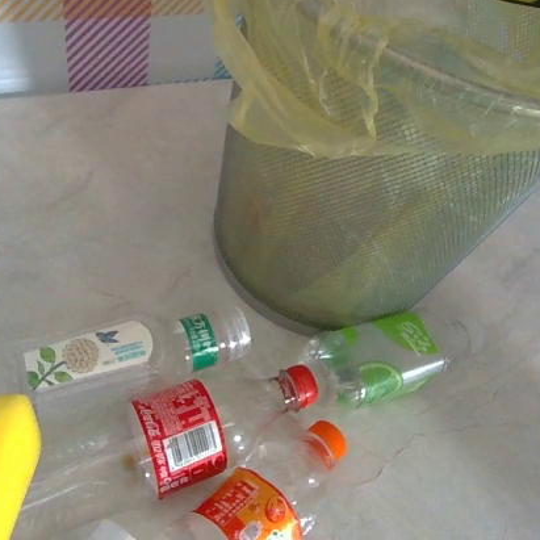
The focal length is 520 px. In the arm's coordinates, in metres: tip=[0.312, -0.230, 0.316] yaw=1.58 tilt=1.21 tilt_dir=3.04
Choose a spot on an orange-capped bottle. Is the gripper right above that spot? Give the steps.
Orange-capped bottle: pixel (273, 501)
Going straight down, the gripper lands: below the picture
Offset right in the picture ~ 0.055 m
Offset up in the picture ~ 0.047 m
Picture right, in the arm's axes = (cos(yaw), sin(yaw)) = (cos(1.58), sin(1.58)) = (-0.009, 1.000)
Picture up, in the arm's axes = (-sin(yaw), cos(yaw)) = (-1.000, -0.009)
Move = offset right * picture right + offset up * picture up = 0.055 * (-0.009, 1.000) + 0.047 * (-1.000, -0.009) = (-0.047, 0.055) m
New position = tip + move = (0.312, -0.230) + (-0.047, 0.055) = (0.265, -0.175) m
Length of the move = sqrt((-0.047)**2 + 0.055**2) = 0.072 m
Lined up (within 0.02 m)? 0.072 >= 0.02, so no
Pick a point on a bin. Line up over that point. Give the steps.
Bin: pixel (377, 212)
Going straight down, the gripper lands: below the picture
Offset right in the picture ~ 0.087 m
Offset up in the picture ~ 0.179 m
Picture right, in the arm's axes = (cos(yaw), sin(yaw)) = (cos(1.58), sin(1.58)) = (-0.009, 1.000)
Picture up, in the arm's axes = (-sin(yaw), cos(yaw)) = (-1.000, -0.009)
Move = offset right * picture right + offset up * picture up = 0.087 * (-0.009, 1.000) + 0.179 * (-1.000, -0.009) = (-0.180, 0.085) m
New position = tip + move = (0.312, -0.230) + (-0.180, 0.085) = (0.132, -0.145) m
Length of the move = sqrt((-0.180)**2 + 0.085**2) = 0.199 m
Lined up to begin with (within 0.02 m)? 0.199 >= 0.02, so no
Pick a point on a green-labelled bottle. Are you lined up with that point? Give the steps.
Green-labelled bottle: pixel (390, 363)
Going straight down, the gripper lands: below the picture
Offset right in the picture ~ 0.142 m
Offset up in the picture ~ 0.146 m
Picture right, in the arm's axes = (cos(yaw), sin(yaw)) = (cos(1.58), sin(1.58)) = (-0.009, 1.000)
Picture up, in the arm's axes = (-sin(yaw), cos(yaw)) = (-1.000, -0.009)
Move = offset right * picture right + offset up * picture up = 0.142 * (-0.009, 1.000) + 0.146 * (-1.000, -0.009) = (-0.147, 0.141) m
New position = tip + move = (0.312, -0.230) + (-0.147, 0.141) = (0.165, -0.089) m
Length of the move = sqrt((-0.147)**2 + 0.141**2) = 0.204 m
Lined up (within 0.02 m)? 0.204 >= 0.02, so no
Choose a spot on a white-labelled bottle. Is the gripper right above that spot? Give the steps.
White-labelled bottle: pixel (95, 356)
Going straight down, the gripper lands: below the picture
Offset right in the picture ~ -0.064 m
Offset up in the picture ~ 0.123 m
Picture right, in the arm's axes = (cos(yaw), sin(yaw)) = (cos(1.58), sin(1.58)) = (-0.009, 1.000)
Picture up, in the arm's axes = (-sin(yaw), cos(yaw)) = (-1.000, -0.009)
Move = offset right * picture right + offset up * picture up = -0.064 * (-0.009, 1.000) + 0.123 * (-1.000, -0.009) = (-0.122, -0.065) m
New position = tip + move = (0.312, -0.230) + (-0.122, -0.065) = (0.190, -0.295) m
Length of the move = sqrt((-0.122)**2 + (-0.065)**2) = 0.138 m
Lined up (within 0.02 m)? 0.138 >= 0.02, so no
